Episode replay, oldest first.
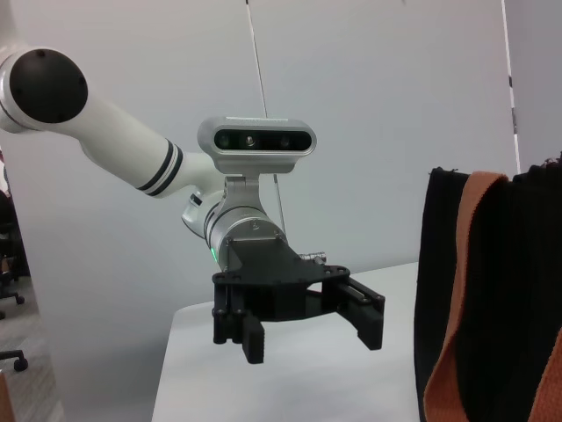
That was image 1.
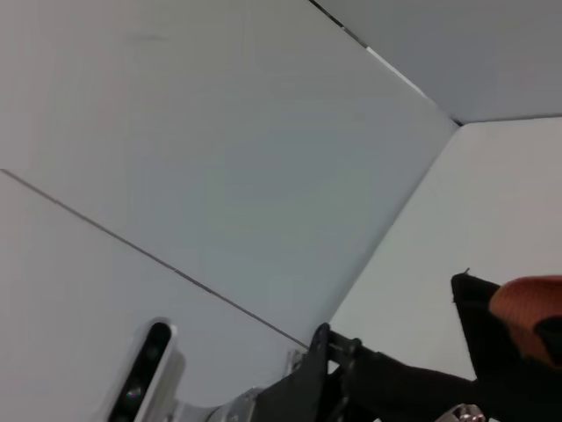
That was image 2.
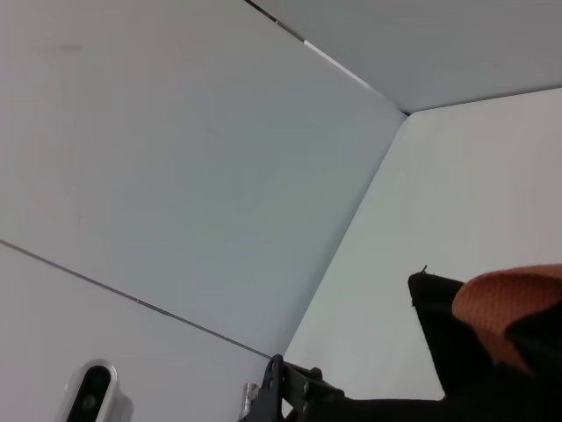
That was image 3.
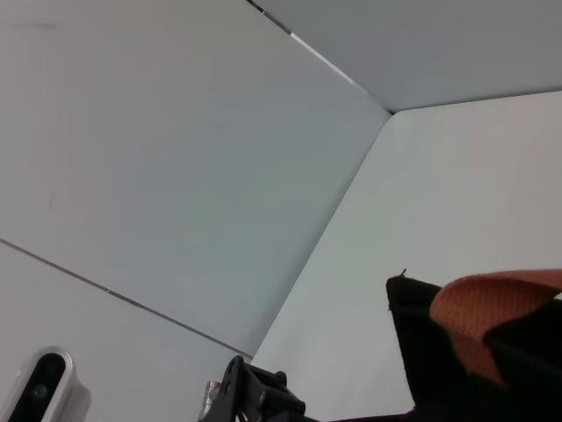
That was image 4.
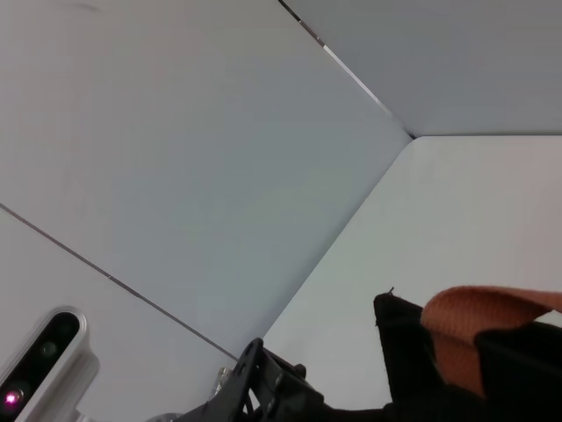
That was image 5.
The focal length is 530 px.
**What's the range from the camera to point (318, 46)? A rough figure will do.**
0.70 m.

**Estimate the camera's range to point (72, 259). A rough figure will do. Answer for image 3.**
0.65 m.

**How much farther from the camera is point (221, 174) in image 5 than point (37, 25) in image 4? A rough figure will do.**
0.10 m.

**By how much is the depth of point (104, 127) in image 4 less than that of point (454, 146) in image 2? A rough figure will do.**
0.13 m.

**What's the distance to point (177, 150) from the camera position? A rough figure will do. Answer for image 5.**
0.66 m.

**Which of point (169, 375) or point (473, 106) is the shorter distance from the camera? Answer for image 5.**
Point (473, 106).

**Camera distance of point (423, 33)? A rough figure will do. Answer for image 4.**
0.54 m.

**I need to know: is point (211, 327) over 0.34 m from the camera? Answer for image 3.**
Yes.

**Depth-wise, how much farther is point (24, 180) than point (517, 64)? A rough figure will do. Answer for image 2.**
0.09 m.

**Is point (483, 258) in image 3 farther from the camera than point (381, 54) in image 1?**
No.

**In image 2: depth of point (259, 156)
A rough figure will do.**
0.73 m.

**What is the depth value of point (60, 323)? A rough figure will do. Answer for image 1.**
0.86 m.

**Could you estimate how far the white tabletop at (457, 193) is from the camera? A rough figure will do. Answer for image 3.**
0.58 m.

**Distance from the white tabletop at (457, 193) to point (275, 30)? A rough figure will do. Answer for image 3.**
0.32 m.

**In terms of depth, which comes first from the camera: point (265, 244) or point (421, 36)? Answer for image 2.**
Point (421, 36).

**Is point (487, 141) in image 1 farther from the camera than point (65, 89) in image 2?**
Yes.

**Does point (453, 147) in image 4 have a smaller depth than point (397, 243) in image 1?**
Yes.

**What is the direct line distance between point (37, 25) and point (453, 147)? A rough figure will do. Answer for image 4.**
0.48 m.

